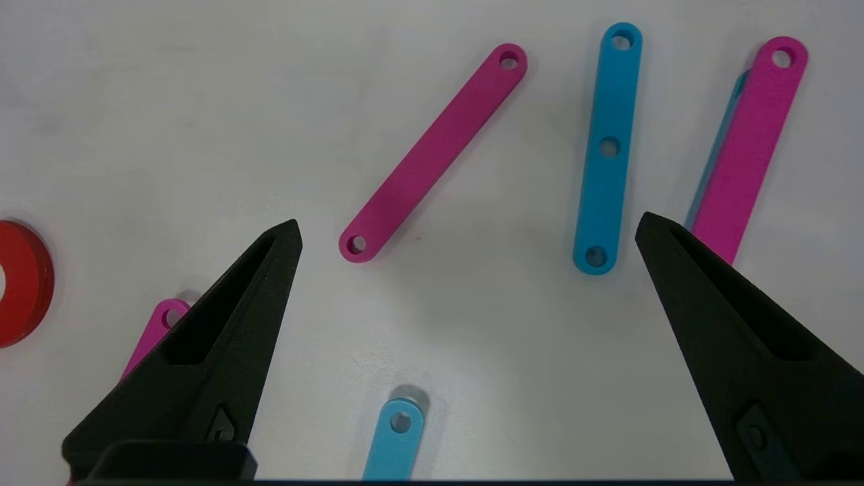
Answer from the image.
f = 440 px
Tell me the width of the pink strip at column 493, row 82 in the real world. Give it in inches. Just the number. 0.8
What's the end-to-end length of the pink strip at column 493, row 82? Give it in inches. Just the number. 5.1
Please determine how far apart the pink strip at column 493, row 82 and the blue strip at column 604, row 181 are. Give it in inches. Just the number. 2.7
